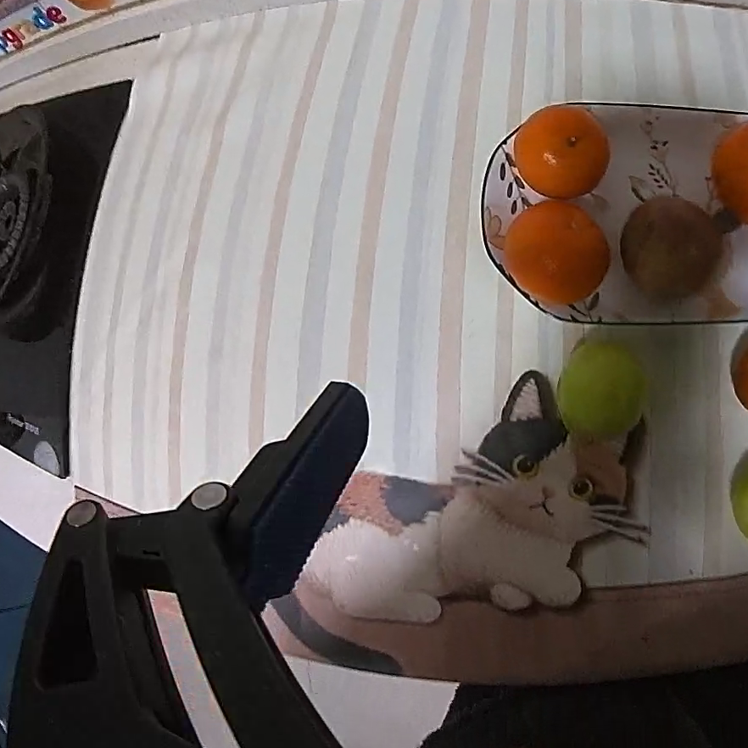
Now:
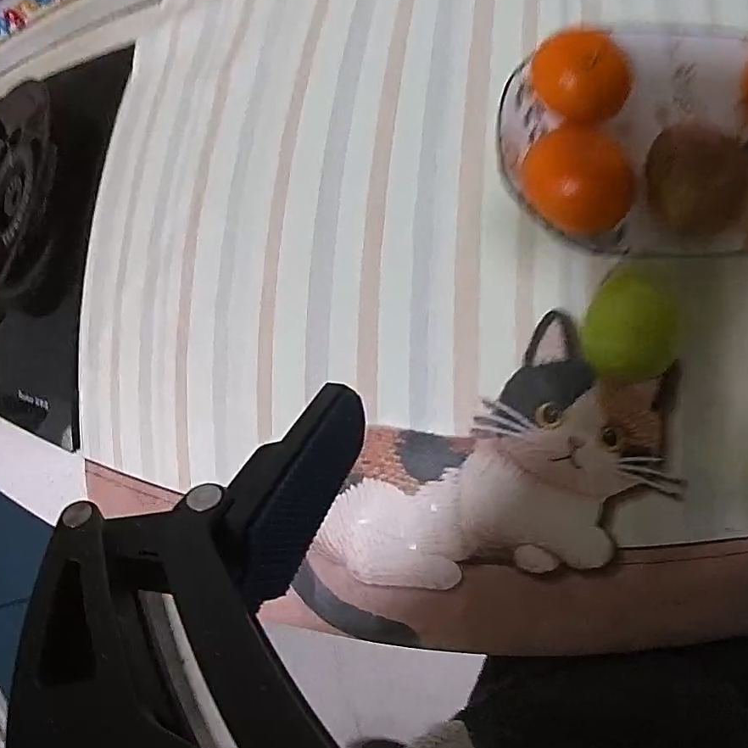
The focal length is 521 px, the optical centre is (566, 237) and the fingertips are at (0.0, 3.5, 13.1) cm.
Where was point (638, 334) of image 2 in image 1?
[608, 394]
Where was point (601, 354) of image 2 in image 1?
[573, 413]
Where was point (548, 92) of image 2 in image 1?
[529, 171]
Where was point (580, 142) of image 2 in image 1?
[558, 218]
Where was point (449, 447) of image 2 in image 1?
[431, 493]
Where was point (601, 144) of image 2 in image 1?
[578, 219]
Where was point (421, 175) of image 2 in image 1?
[408, 236]
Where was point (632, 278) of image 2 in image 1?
[602, 345]
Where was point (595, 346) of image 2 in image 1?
[568, 405]
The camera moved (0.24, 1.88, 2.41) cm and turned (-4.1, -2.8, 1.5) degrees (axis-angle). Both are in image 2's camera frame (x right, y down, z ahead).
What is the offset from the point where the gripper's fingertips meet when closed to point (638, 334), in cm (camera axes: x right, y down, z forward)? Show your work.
Same point in image 1: (608, 394)
Lens distortion: too large to triangulate
Depth by eye ≈ 25.9 cm
Right of the camera = (x − centre x) × depth / focal length = (638 − 566) × 25.9 / 521 = 3.6 cm
Down from the camera = (y − centre y) × depth / focal length = (334 − 237) × 25.9 / 521 = 4.8 cm
Offset = (right, down, depth) − fingertips = (3.6, 4.8, 25.9) − (0.0, 3.5, 13.1) = (3.6, 1.3, 12.8) cm
Would the fingertips close on that exact spot? no
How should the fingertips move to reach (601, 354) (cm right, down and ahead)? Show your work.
Same point in image 1: (573, 413)
Lens distortion: too large to triangulate
Depth by eye ≈ 26.4 cm
Right of the camera ≈ 1.8 cm
Down from the camera ≈ 6.1 cm
Offset = (right, down, depth) − fingertips = (1.8, 6.1, 26.4) − (0.0, 3.5, 13.1) = (1.8, 2.6, 13.3) cm
Would the fingertips close on that exact spot? no
